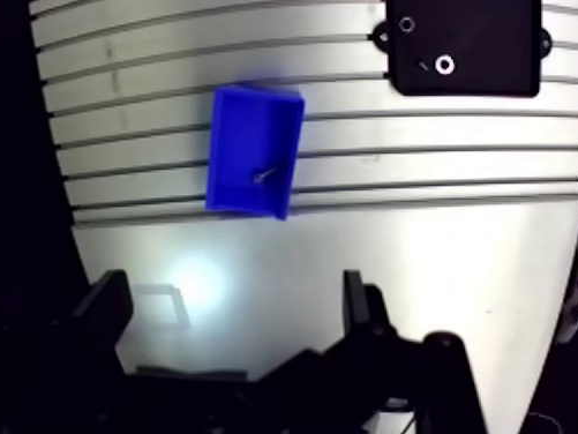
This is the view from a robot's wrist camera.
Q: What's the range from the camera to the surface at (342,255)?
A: Somewhere near 626 mm.
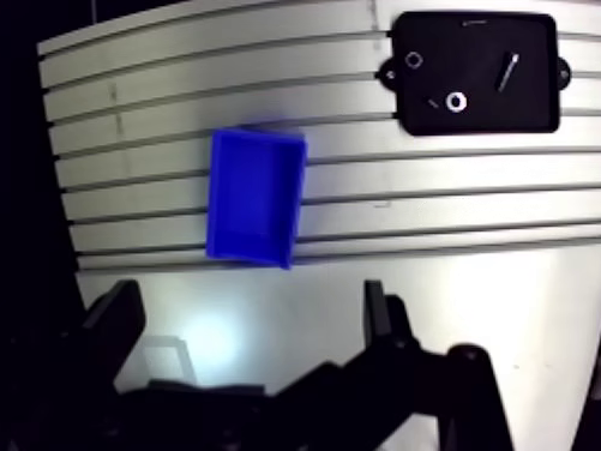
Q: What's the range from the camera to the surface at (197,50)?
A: Somewhere near 534 mm.
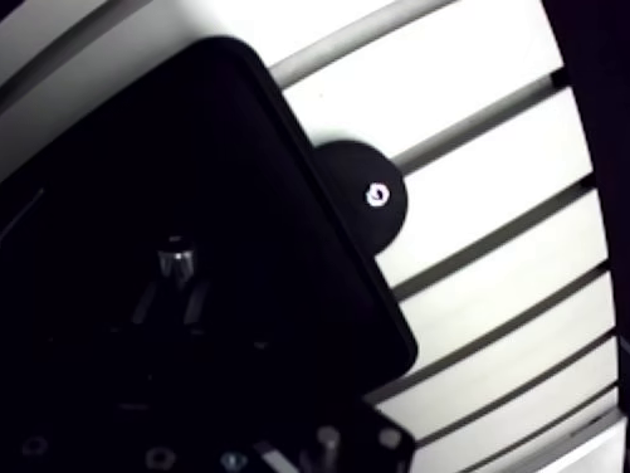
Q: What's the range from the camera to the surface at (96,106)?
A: Somewhere near 150 mm.
